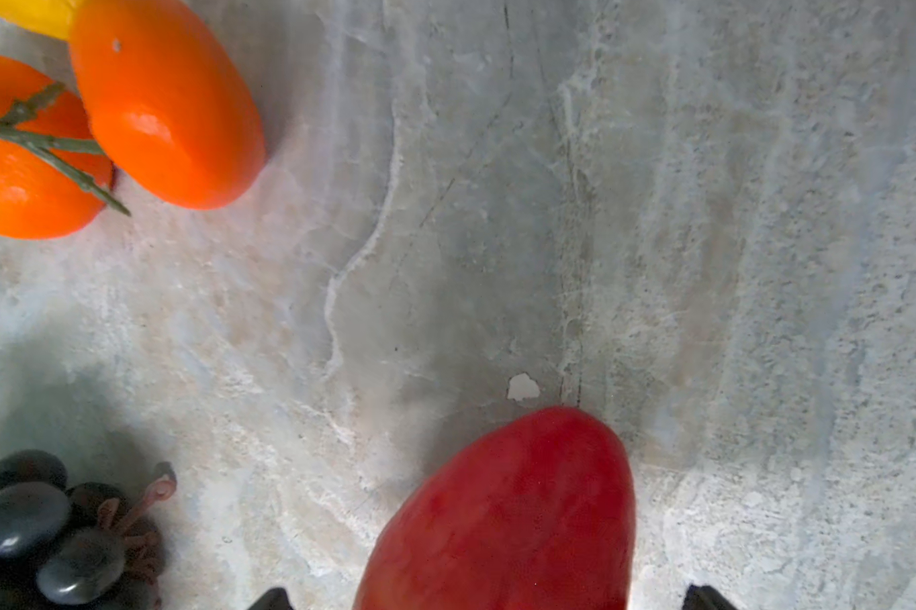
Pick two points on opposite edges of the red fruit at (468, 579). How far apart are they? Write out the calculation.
True size: about 5.4 cm
Edges: (366, 568), (627, 598)
Size in pixels = sqrt((627 - 366)^2 + (598 - 568)^2) = 263 px
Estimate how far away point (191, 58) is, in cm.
9.6
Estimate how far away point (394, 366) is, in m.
0.131
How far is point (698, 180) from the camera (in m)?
0.113
